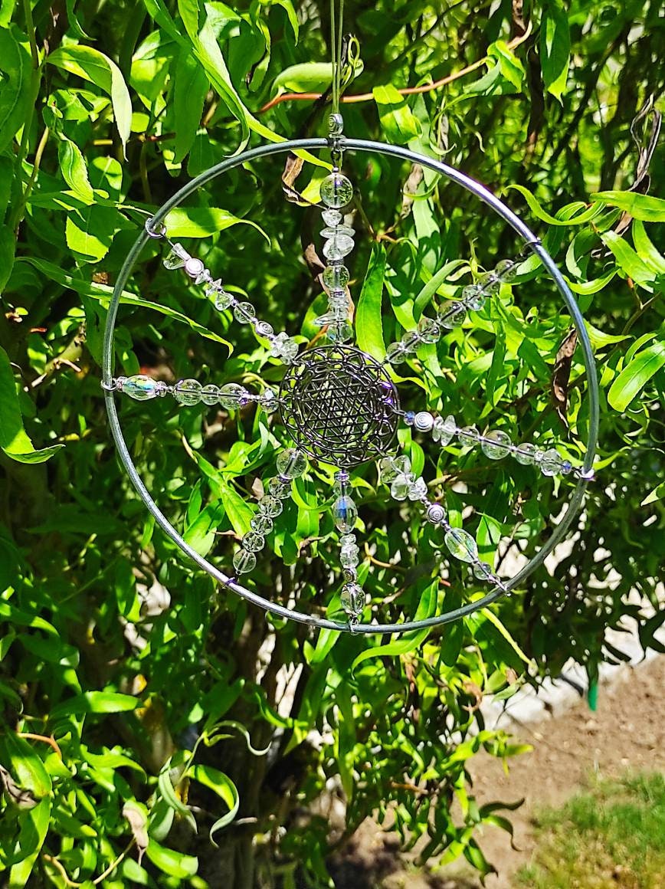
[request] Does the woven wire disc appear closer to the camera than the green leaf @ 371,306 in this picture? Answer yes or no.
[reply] yes
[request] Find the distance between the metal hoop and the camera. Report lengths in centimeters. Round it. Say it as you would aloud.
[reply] forty-eight centimetres
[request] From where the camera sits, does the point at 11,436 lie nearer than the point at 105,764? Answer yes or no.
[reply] yes
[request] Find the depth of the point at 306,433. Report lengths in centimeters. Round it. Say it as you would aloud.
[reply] fifty-three centimetres
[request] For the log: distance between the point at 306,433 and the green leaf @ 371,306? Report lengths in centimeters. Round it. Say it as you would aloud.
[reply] nine centimetres
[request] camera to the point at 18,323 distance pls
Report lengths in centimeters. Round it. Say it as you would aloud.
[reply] sixty-nine centimetres
